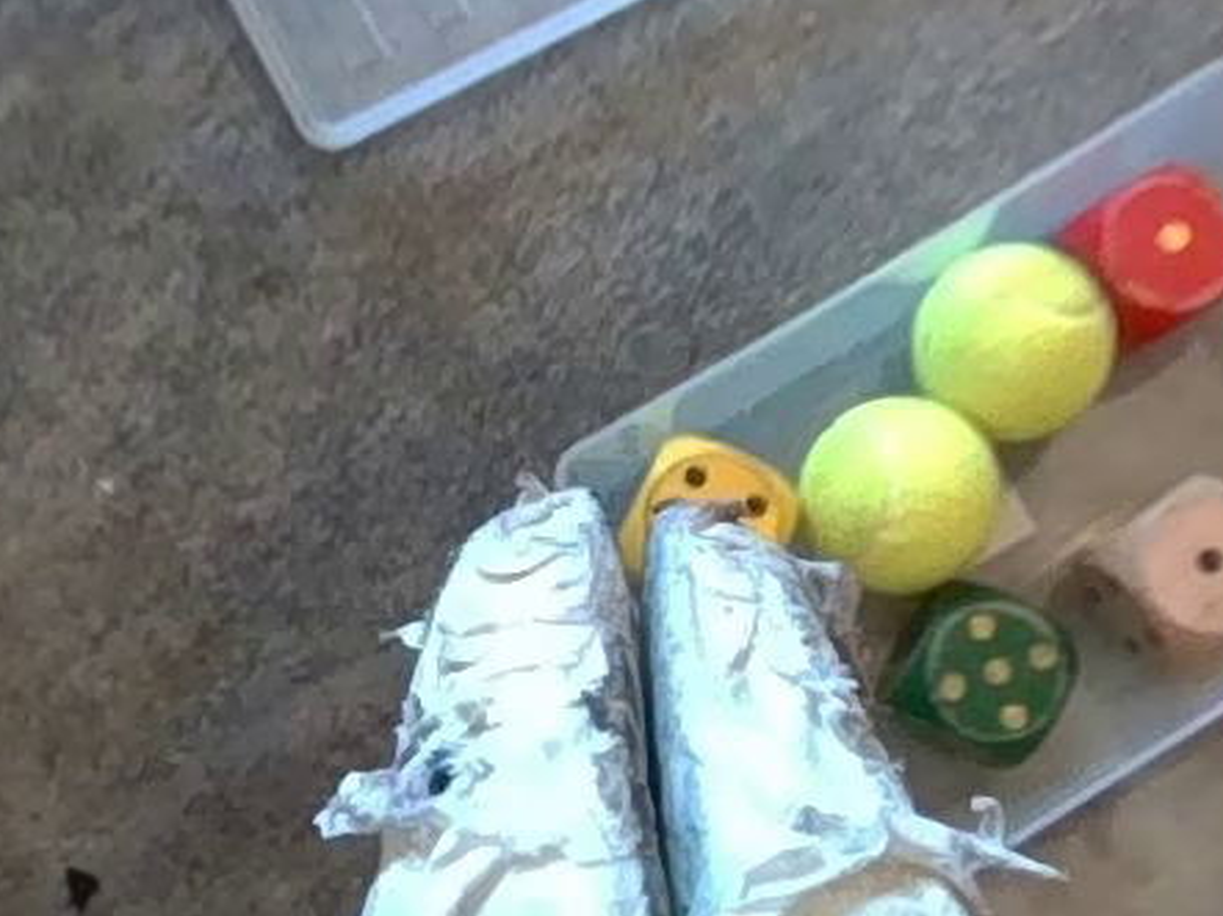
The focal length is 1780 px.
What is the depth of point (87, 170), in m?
0.648
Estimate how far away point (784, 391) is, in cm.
62.5
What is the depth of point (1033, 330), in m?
0.583
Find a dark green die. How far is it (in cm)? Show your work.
Location: (978, 690)
Opposite edges: (911, 638), (1057, 711)
Apparent span = sqrt((1057 - 911)**2 + (711 - 638)**2) = 163 px
Actual span ~ 5.3 cm
Depth = focal length * actual span / apparent span = 1780 * 5.3 / 163 = 57.9 cm
